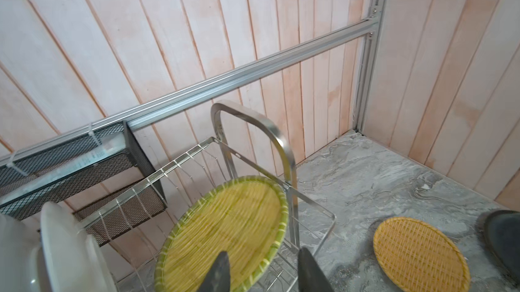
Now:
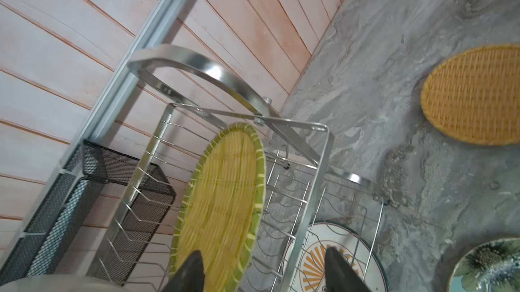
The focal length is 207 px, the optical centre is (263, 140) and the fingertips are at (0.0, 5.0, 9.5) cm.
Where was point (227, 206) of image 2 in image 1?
[234, 234]
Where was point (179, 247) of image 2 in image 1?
[171, 249]
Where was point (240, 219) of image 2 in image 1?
[249, 248]
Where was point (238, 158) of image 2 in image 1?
[257, 203]
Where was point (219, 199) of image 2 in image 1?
[226, 226]
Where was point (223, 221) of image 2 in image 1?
[227, 245]
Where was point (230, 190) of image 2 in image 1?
[241, 223]
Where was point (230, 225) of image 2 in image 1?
[235, 250]
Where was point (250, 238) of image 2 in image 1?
[265, 262]
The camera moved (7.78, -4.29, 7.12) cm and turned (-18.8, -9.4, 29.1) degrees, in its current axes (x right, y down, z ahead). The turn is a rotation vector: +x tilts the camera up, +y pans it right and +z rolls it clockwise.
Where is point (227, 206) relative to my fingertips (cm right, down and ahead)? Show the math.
In image 1: (234, 234)
Lens distortion: small
Corrected for the turn = (234, 234) rotated by (18.8, 9.4, -29.1) degrees = (297, 157)
Disparity in x = 297 − 227 = 70 px
Pixels from centre = 297 − 263 = 34 px
Depth = (focal length × move right − pixels from centre × move ahead) / disparity = (207 × 7.78 − 34 × 7.12) / 70 = (1610.46 − 242.08) / 70 = 1368.38 / 70 = 19.5 cm
Right of the camera ≈ -3.4 cm
Down from the camera ≈ 5.9 cm
Offset = (right, down, depth) − fingertips = (-3.4, 5.9, 19.5) − (0.0, 5.0, 9.5) = (-3.4, 0.9, 10.0) cm
Would closing now pinch that exact spot? no
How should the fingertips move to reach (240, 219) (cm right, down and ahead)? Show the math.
In image 1: (249, 248)
Lens distortion: small
Corrected for the turn = (249, 248) rotated by (18.8, 9.4, -29.1) degrees = (315, 161)
Disparity in x = 315 − 240 = 75 px
Pixels from centre = 315 − 263 = 52 px
Depth = (focal length × move right − pixels from centre × move ahead) / disparity = (207 × 7.78 − 52 × 7.12) / 75 = (1610.46 − 370.24) / 75 = 1240.22 / 75 = 16.5 cm
Right of the camera ≈ -1.8 cm
Down from the camera ≈ 5.9 cm
Offset = (right, down, depth) − fingertips = (-1.8, 5.9, 16.5) − (0.0, 5.0, 9.5) = (-1.8, 0.9, 7.0) cm
Would closing now pinch that exact spot? no
